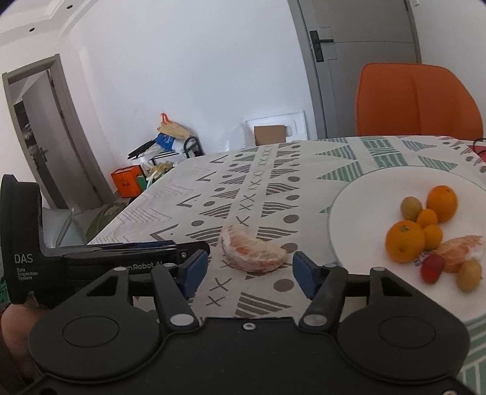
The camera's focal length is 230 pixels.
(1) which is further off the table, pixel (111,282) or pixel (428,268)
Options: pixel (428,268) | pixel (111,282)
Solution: pixel (111,282)
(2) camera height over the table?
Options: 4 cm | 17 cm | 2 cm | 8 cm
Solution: 17 cm
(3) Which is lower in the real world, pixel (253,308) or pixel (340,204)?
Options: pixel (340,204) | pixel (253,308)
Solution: pixel (253,308)
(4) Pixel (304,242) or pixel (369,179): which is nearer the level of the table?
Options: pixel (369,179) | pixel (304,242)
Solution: pixel (304,242)
